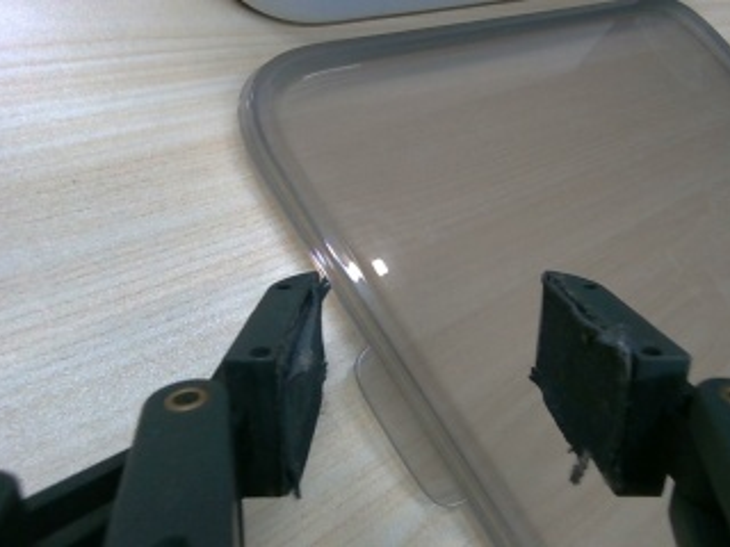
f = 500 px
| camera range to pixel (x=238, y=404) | 7.1 cm. |
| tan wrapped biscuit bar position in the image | Tan wrapped biscuit bar not visible. |
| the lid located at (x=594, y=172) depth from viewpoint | 20.1 cm. |
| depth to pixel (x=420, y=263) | 15.1 cm. |
